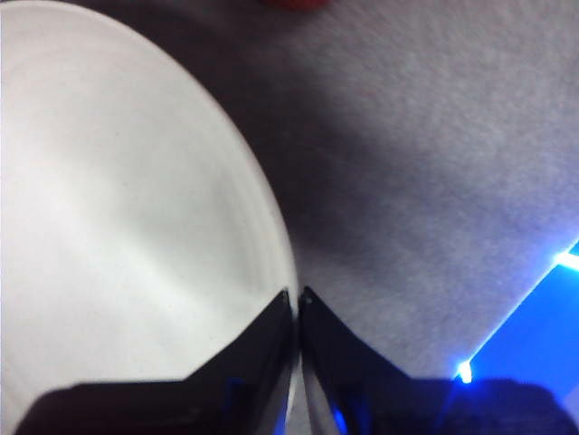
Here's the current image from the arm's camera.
Is pixel (301, 216) more than 500 mm from where the picture was taken?
1) Yes 2) No
Answer: 2
Is the plate at (118, 227) more than 400 mm from where the picture was taken?
1) Yes 2) No
Answer: 2
Is pixel (515, 119) more than 300 mm from where the picture was taken?
1) No 2) Yes
Answer: 1
